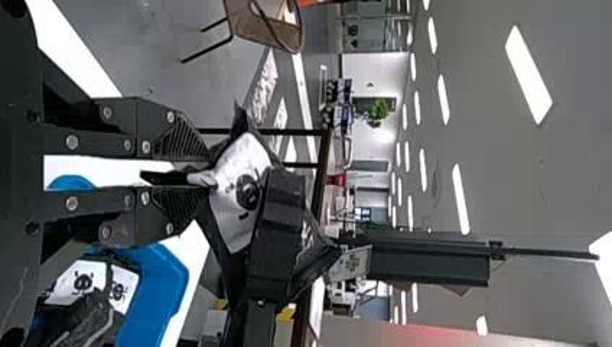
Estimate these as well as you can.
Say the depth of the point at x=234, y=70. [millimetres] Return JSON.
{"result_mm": 2716}

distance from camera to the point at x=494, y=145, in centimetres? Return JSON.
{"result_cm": 379.8}

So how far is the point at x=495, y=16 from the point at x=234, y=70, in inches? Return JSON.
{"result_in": 135.3}

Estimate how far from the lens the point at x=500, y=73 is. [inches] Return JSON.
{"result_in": 146.5}

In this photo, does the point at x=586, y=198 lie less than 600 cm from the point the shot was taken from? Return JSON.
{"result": true}

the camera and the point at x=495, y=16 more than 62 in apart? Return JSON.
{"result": true}

